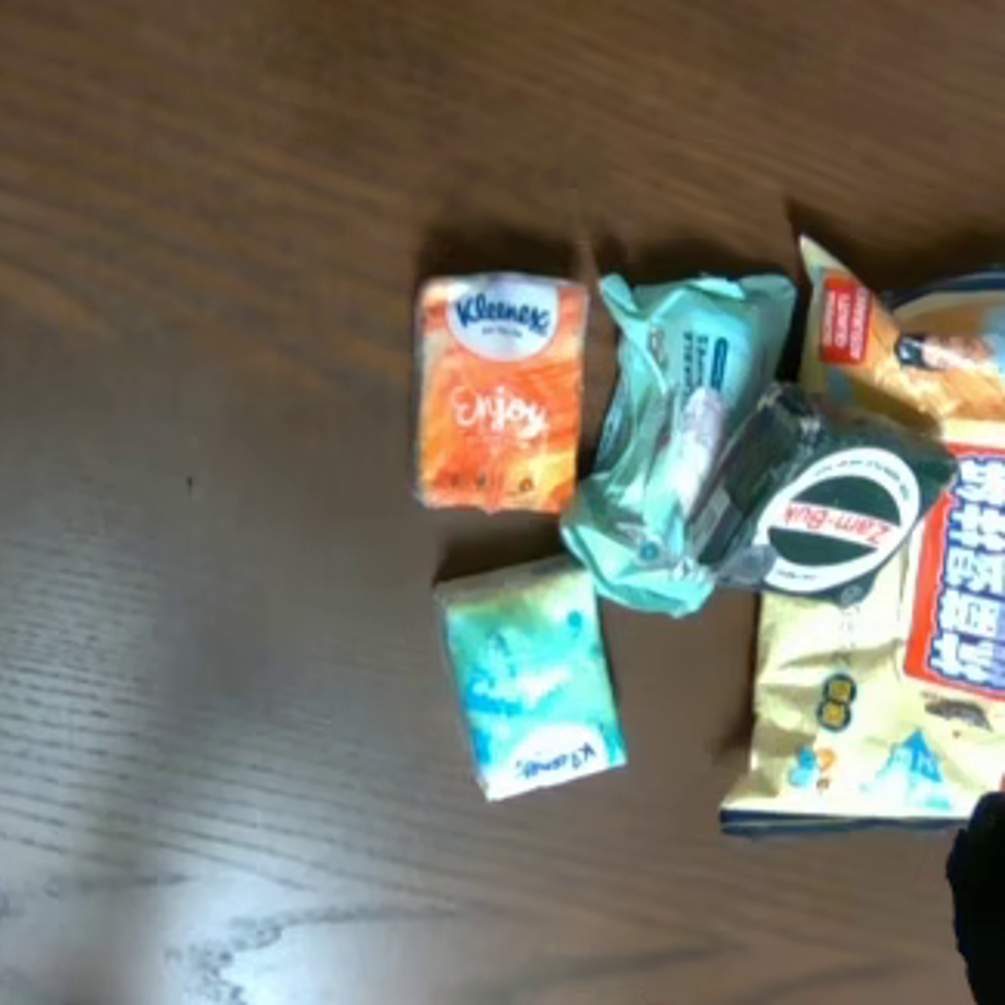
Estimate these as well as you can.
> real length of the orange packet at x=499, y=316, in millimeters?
75 mm
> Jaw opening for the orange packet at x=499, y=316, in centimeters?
5.0 cm
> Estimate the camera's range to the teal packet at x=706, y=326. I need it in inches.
12.8 in
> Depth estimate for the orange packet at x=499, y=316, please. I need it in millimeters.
314 mm
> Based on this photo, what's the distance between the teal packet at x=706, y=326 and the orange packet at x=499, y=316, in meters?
0.069 m
